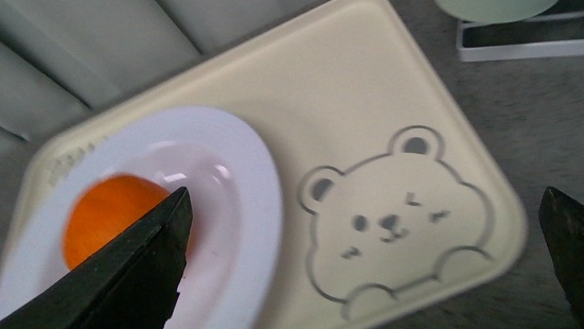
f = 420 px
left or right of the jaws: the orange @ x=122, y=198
left

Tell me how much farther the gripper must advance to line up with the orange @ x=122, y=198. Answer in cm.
13.0

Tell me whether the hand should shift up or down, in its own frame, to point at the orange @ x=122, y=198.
down

